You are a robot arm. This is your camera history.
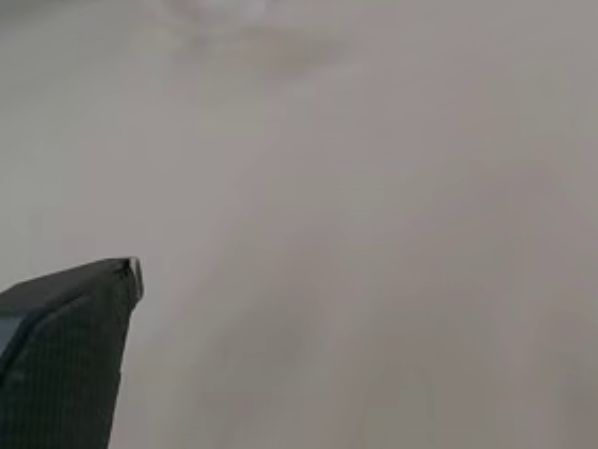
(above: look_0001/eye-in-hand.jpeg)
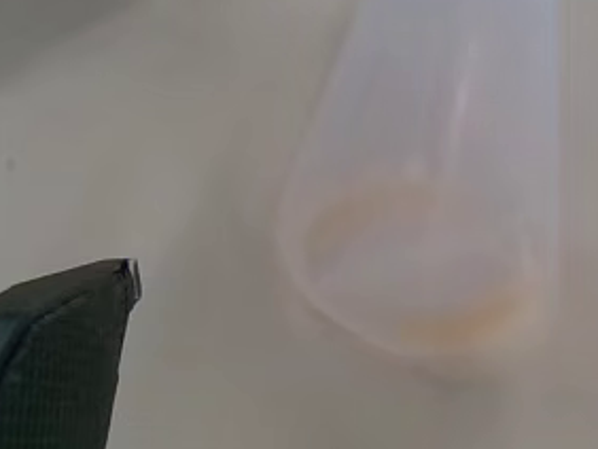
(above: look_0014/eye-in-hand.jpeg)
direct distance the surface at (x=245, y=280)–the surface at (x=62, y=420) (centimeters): 18
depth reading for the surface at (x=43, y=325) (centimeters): 8
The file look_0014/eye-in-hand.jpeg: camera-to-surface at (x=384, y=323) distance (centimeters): 25
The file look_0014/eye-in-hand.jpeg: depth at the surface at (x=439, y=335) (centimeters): 25
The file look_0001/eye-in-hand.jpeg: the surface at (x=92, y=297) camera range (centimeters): 9
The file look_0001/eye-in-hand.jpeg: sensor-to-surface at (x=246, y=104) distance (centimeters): 32
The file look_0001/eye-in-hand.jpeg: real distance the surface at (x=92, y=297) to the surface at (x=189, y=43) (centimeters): 28
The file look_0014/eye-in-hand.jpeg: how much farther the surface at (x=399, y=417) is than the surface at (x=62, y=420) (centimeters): 15
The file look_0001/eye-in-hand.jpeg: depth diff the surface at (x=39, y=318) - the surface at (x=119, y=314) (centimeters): -2
